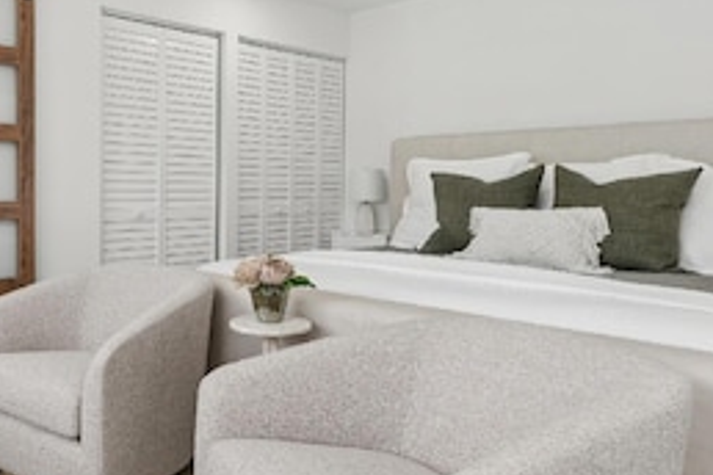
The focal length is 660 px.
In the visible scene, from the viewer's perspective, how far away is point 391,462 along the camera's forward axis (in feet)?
5.62

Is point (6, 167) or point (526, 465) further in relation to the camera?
point (6, 167)

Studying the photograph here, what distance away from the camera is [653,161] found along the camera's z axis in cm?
394

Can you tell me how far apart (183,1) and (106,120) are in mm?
1003

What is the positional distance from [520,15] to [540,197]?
1.33 meters

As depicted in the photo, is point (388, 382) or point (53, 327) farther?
point (53, 327)

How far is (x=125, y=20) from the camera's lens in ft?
12.5

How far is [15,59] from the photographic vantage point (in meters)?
3.10

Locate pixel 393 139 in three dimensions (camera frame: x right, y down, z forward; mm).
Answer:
(194, -758, 5279)

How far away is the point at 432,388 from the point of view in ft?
6.01

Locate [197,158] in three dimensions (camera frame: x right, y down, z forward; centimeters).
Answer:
(-112, -55, 441)

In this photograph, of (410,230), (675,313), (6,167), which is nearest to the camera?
(675,313)

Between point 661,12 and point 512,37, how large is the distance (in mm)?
800

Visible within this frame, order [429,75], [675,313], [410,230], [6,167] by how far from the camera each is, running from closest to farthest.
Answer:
[675,313], [6,167], [410,230], [429,75]

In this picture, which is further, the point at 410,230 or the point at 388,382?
the point at 410,230

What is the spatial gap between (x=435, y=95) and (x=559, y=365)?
3682mm

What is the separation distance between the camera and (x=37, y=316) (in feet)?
8.06

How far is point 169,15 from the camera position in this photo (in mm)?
4024

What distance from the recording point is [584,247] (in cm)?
346

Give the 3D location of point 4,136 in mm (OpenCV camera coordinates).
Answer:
(-1851, -533, 3091)

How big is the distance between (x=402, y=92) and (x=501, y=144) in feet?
3.25

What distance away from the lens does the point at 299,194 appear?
17.3 ft

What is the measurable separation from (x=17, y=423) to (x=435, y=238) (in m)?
2.46
